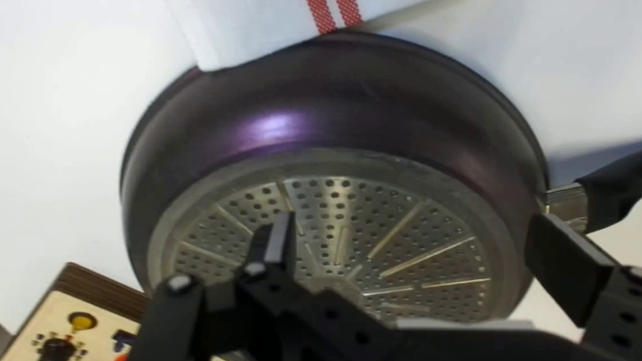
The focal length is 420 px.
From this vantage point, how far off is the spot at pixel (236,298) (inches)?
4.4 in
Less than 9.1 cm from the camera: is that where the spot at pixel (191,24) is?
no
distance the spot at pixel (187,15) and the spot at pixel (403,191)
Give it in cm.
14.9 cm
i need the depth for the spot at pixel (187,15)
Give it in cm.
22.8 cm
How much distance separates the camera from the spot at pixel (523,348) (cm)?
9.0 cm
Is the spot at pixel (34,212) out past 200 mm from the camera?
yes
